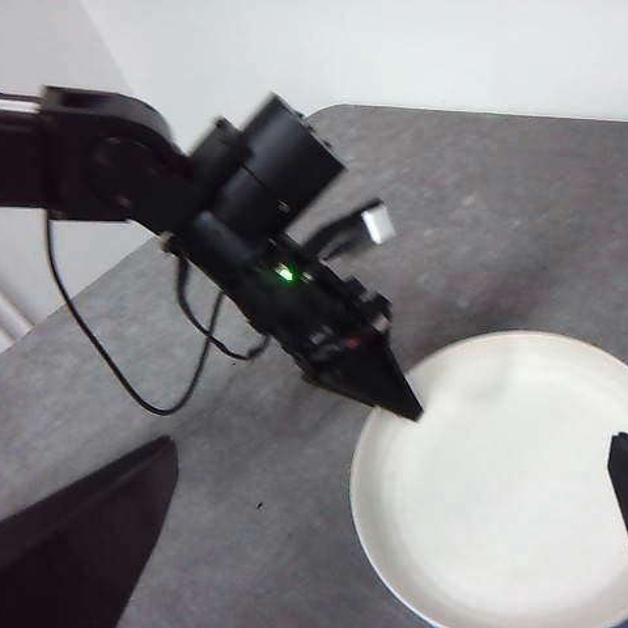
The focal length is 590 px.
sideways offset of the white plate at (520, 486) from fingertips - Right 88 millimeters
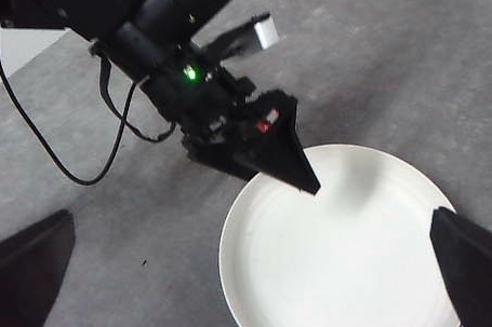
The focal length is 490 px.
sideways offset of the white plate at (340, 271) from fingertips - Right 75 millimeters
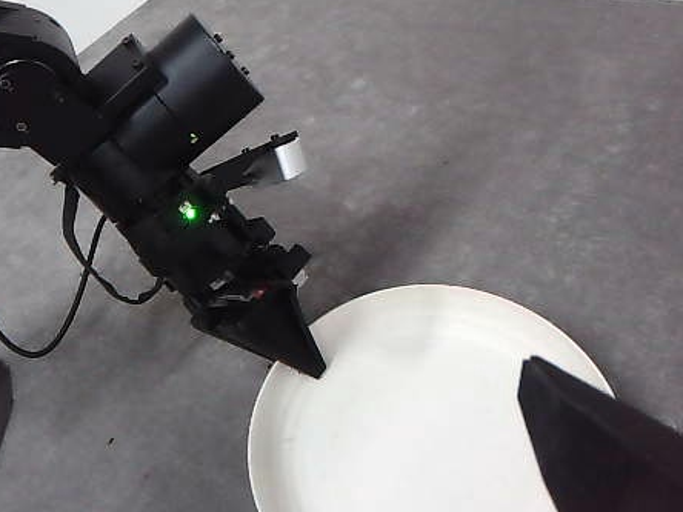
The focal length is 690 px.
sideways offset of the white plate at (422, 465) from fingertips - Right 92 millimeters
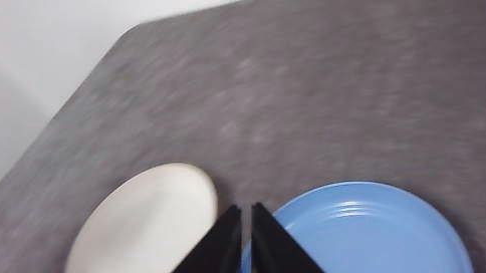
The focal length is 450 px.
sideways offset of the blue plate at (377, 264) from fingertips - Right 113 millimeters
